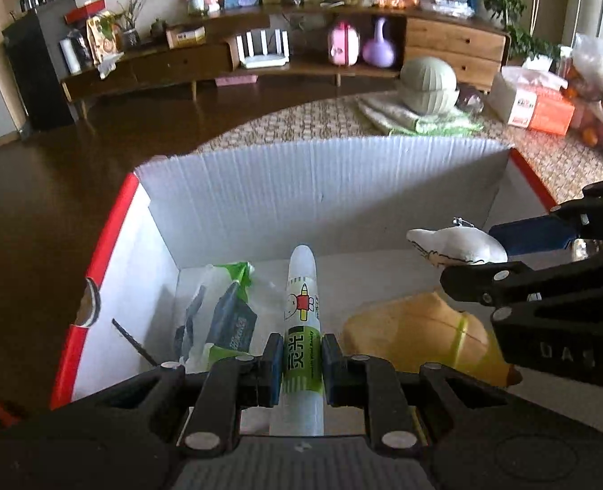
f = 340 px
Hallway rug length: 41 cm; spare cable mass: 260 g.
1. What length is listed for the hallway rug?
The hallway rug is listed as 41 cm long.
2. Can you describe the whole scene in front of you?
My black gripper is holding a white tube with a green label above an open white cardboard box with red edges. Inside the box are a clear and green packet and a rounded tan item. Behind it are a table with a patterned cloth and a long wooden cabinet against the wall.
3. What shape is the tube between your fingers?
Long and cylindrical, with a tapered top.
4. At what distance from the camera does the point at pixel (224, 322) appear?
~19.3 centimetres
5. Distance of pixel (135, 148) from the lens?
~149.7 centimetres
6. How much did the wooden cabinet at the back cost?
I can't tell from the photo.
